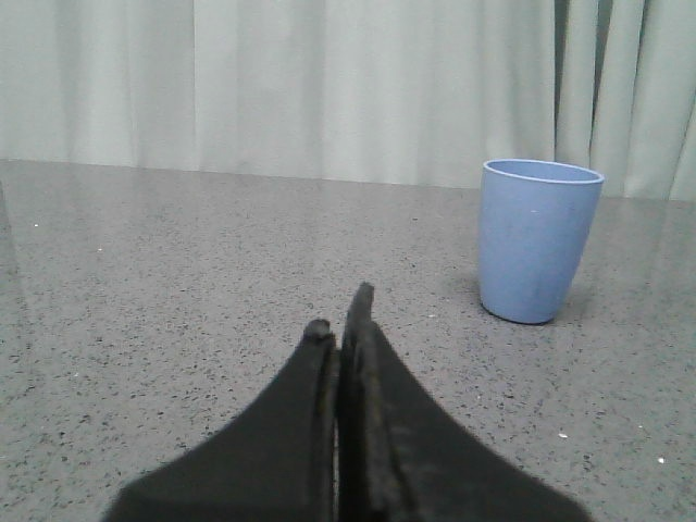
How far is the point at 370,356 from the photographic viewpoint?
9.8 cm

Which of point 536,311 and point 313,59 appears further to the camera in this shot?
point 313,59

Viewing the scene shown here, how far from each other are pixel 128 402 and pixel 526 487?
249mm

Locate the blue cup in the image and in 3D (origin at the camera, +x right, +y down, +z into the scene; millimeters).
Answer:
[535, 240], at (121, 3, 348)

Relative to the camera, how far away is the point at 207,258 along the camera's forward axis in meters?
0.463

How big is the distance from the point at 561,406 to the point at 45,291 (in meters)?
0.347

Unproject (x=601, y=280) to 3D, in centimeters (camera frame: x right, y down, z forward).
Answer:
(22.3, 3.8, 47.3)

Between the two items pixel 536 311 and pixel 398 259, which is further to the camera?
pixel 398 259

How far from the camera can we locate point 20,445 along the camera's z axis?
236 mm

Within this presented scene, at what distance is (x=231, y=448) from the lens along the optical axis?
0.068 meters

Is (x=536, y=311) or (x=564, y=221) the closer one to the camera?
(x=564, y=221)

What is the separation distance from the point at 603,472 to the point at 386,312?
173 millimetres

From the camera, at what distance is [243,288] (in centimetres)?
40.6

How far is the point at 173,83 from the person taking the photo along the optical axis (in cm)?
73.7

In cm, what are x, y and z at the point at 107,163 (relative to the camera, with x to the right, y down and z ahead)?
(-35.0, -10.6, 77.7)

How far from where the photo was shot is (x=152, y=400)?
0.891 feet

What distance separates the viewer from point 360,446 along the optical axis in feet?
0.264

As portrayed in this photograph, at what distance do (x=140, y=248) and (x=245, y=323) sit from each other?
0.176 m
